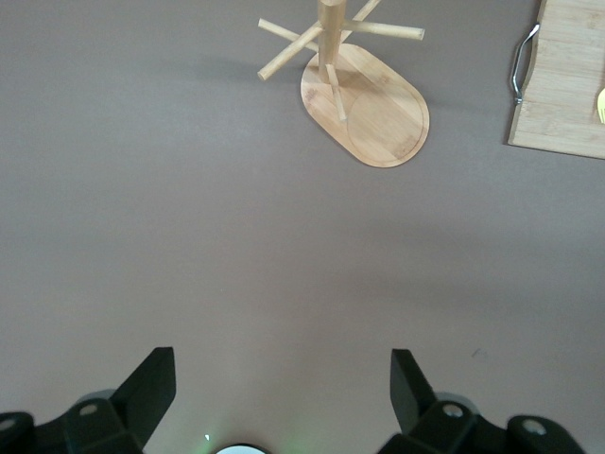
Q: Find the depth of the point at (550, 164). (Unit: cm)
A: 58.4 cm or so.
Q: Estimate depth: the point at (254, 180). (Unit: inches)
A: The camera is 23.8 in from the point at (254, 180).
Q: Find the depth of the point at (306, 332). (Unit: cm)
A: Close to 64.7 cm.
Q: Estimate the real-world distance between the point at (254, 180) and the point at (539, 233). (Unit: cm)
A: ~48.0 cm
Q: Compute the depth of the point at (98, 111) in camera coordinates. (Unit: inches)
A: 23.4 in.
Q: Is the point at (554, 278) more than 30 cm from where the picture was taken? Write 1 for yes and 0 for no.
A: 1
